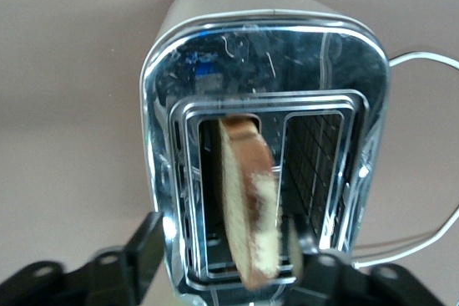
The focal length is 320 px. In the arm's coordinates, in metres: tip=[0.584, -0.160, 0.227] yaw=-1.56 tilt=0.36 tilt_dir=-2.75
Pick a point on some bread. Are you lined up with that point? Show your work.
Bread: at (249, 202)
Spot straight below the gripper: (223, 180)
Gap right in the picture ≈ 0.011 m
Gap up in the picture ≈ 0.006 m (measured in the arm's xy plane; from this camera angle, the point appears below the landing spot)
Picture right, in the arm's axes = (cos(yaw), sin(yaw)) = (cos(-1.56), sin(-1.56)) = (0.011, -1.000)
Picture up, in the arm's axes = (-sin(yaw), cos(yaw)) = (1.000, 0.011)
Move = gap right · picture right + gap up · picture up = 0.011 · (0.011, -1.000) + 0.006 · (1.000, 0.011) = (0.006, -0.011) m
Target = tip + move = (0.584, -0.160) + (0.006, -0.011) = (0.590, -0.171) m
Distance to move = √(0.006² + (-0.011)²) = 0.013 m
Lined up (within 0.02 m)? 0.013 < 0.02, so yes
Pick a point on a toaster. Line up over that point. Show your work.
Toaster: at (266, 76)
Spot straight below the gripper: (223, 180)
Gap right in the picture ≈ 0.028 m
Gap up in the picture ≈ 0.064 m
Picture right, in the arm's axes = (cos(yaw), sin(yaw)) = (cos(-1.56), sin(-1.56)) = (0.011, -1.000)
Picture up, in the arm's axes = (-sin(yaw), cos(yaw)) = (1.000, 0.011)
Move = gap right · picture right + gap up · picture up = 0.028 · (0.011, -1.000) + 0.064 · (1.000, 0.011) = (0.064, -0.027) m
Target = tip + move = (0.584, -0.160) + (0.064, -0.027) = (0.648, -0.187) m
Distance to move = √(0.064² + (-0.027)²) = 0.069 m
Lined up before moving (within 0.02 m)? 0.069 ≥ 0.02, so no
